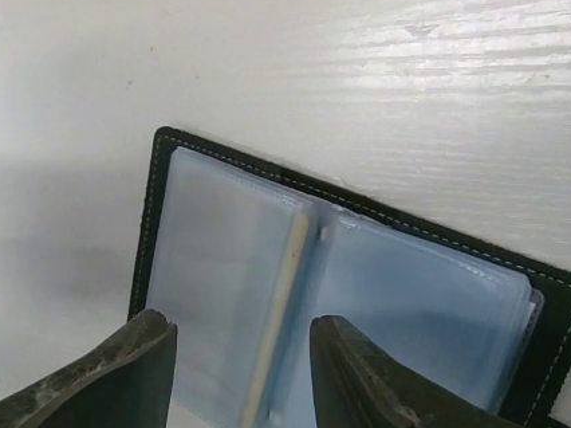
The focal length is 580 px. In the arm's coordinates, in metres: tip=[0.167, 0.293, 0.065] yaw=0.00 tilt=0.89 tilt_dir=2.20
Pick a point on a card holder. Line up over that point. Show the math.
Card holder: at (272, 251)
Where the gripper would land: (330, 289)
Error right in the picture ≈ -0.022 m
Error up in the picture ≈ 0.011 m
Picture right, in the arm's axes = (cos(yaw), sin(yaw)) = (cos(0.00), sin(0.00)) = (1.000, 0.000)
Picture up, in the arm's axes = (-sin(yaw), cos(yaw)) = (0.000, 1.000)
Move = error right * picture right + error up * picture up = -0.022 * (1.000, 0.000) + 0.011 * (0.000, 1.000) = (-0.022, 0.011) m
Target = tip + move = (0.167, 0.293) + (-0.022, 0.011) = (0.145, 0.304) m
Length of the move = sqrt((-0.022)^2 + 0.011^2) = 0.025 m
Lined up before the move (within 0.02 m)? 0.025 >= 0.02, so no
